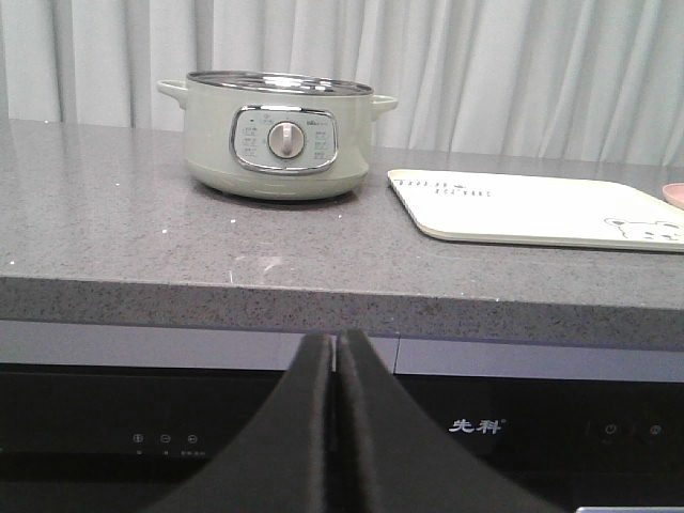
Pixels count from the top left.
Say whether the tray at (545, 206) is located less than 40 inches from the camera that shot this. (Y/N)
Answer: Y
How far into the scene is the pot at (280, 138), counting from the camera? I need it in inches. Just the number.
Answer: 22.5
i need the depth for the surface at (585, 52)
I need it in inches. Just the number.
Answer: 39.3
